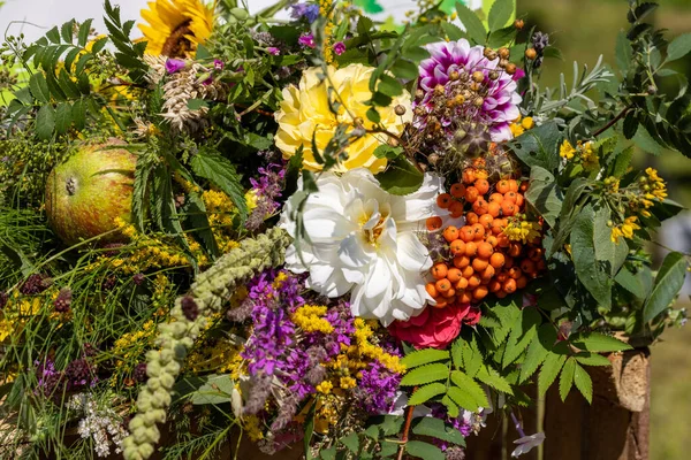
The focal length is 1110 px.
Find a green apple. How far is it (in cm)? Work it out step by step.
Position in the image: (91, 192)
Edge pixels: (63, 240), (121, 140)
Size in the image = √((121 - 63)² + (240 - 140)²) = 116 px
Real size ≈ 7.6 cm
Distance from the camera = focal length × real size / size in the image = 1110 × 7.6 / 116 = 72.7 cm
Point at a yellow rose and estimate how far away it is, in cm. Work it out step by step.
Position in the image: (325, 122)
Edge pixels: (275, 116), (411, 117)
Size in the image = √((411 - 275)² + (117 - 116)²) = 136 px
Real size ≈ 8.4 cm
Distance from the camera = focal length × real size / size in the image = 1110 × 8.4 / 136 = 68.6 cm
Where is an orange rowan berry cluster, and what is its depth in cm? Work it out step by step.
Position in the image: (483, 242)
Edge pixels: (475, 301), (486, 174)
Size in the image = √((486 - 475)² + (301 - 174)²) = 127 px
Real size ≈ 7.9 cm
Distance from the camera = focal length × real size / size in the image = 1110 × 7.9 / 127 = 69.0 cm
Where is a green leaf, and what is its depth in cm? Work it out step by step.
Position in the image: (589, 258)
Edge pixels: (581, 212), (602, 307)
Size in the image = √((602 - 581)² + (307 - 212)²) = 97 px
Real size ≈ 5.8 cm
Distance from the camera = focal length × real size / size in the image = 1110 × 5.8 / 97 = 66.4 cm
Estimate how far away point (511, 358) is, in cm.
68.5
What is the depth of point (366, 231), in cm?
68.6
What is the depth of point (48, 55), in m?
0.722
